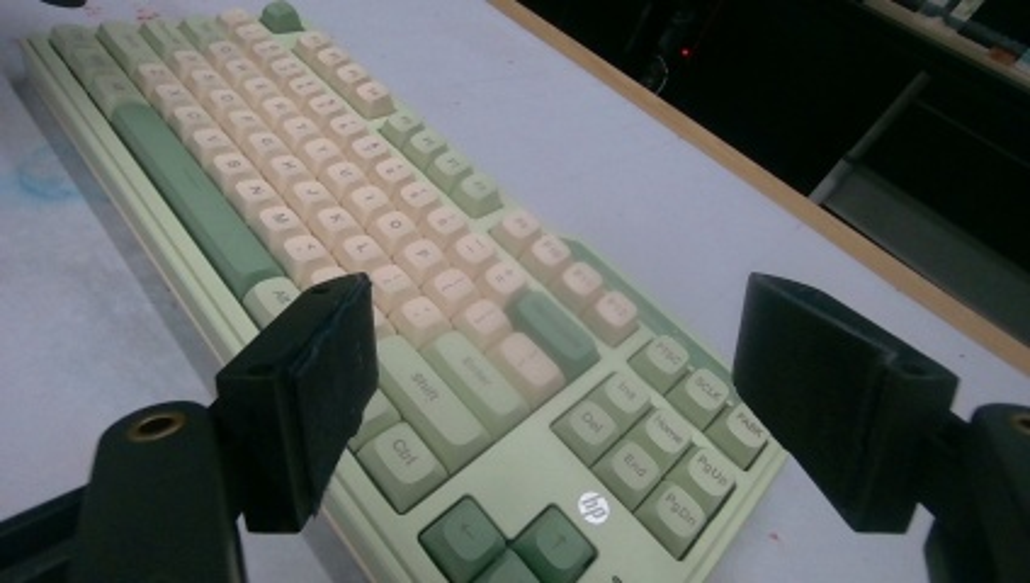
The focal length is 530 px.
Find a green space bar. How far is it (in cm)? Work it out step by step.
Location: (241, 261)
Edge pixels: (172, 211), (212, 182)
Span in pixels = √((212 - 172)² + (211 - 182)²) = 49 px
Actual span ≈ 1.8 cm
Distance from the camera = focal length × actual span / span in pixels = 530 × 1.8 / 49 = 19.5 cm
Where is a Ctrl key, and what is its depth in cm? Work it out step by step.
Location: (394, 455)
Edge pixels: (378, 435), (424, 495)
Span in pixels = √((424 - 378)² + (495 - 435)²) = 76 px
Actual span ≈ 2.2 cm
Distance from the camera = focal length × actual span / span in pixels = 530 × 2.2 / 76 = 15.3 cm
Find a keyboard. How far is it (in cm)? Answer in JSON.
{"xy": [562, 455], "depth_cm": 17.5}
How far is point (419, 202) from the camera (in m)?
0.229
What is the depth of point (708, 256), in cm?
33.2
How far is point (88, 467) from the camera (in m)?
0.154
